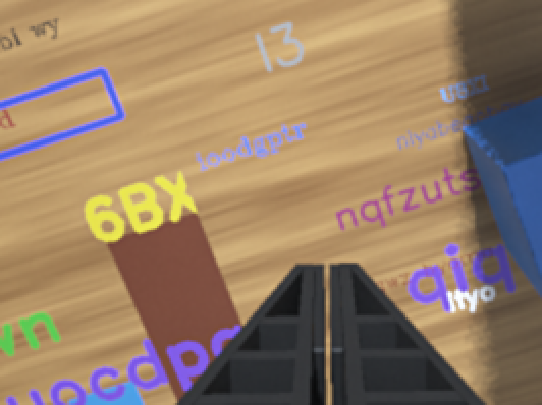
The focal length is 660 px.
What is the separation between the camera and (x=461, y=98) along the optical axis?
8.86 inches

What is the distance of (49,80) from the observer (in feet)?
0.759

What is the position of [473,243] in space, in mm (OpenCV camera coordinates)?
(76, 15, 243)

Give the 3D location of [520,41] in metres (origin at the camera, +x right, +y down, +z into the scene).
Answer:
(0.086, -0.055, 0.217)

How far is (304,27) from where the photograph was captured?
0.722 ft

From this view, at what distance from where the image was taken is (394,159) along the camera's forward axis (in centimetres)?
23.4

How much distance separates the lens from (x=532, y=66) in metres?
0.220

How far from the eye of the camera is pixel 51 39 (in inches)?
8.92

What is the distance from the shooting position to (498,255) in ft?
0.801

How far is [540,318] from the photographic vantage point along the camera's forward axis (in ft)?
0.826

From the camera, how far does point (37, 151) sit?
0.240 metres

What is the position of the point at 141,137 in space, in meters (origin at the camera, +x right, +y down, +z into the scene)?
(-0.045, -0.023, 0.236)
